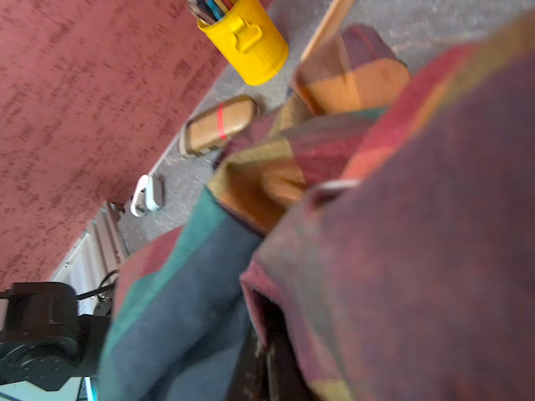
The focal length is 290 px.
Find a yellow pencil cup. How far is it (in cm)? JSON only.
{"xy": [245, 36], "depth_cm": 40.5}
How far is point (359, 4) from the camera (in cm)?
41.4
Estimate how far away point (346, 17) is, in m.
0.416
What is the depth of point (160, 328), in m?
0.124
